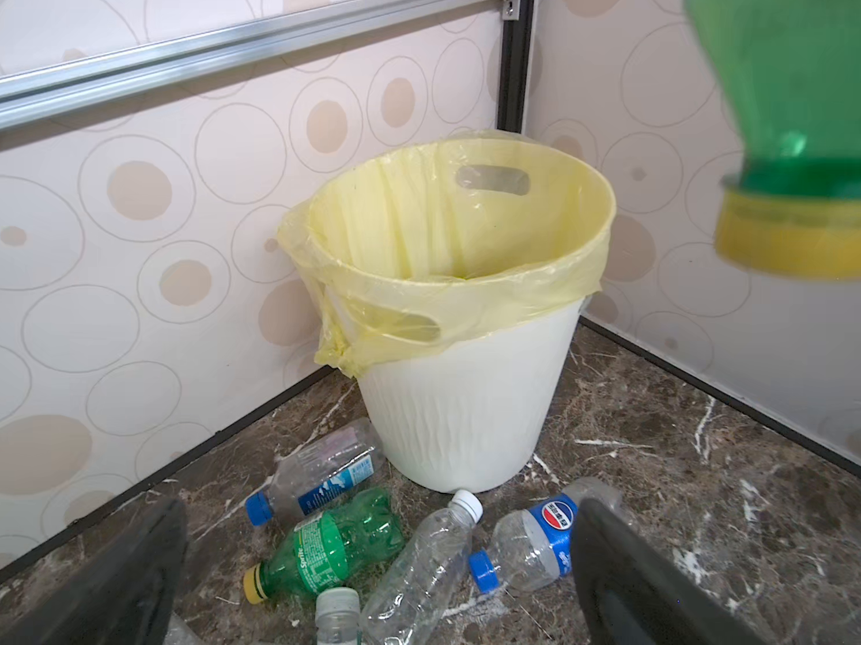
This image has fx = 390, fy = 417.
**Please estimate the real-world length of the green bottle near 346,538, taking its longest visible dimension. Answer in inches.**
6 inches

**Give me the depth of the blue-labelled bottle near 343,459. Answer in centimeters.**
45 centimeters

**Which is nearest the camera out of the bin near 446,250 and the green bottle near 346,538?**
the green bottle

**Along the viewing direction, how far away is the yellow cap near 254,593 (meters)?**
0.38 meters

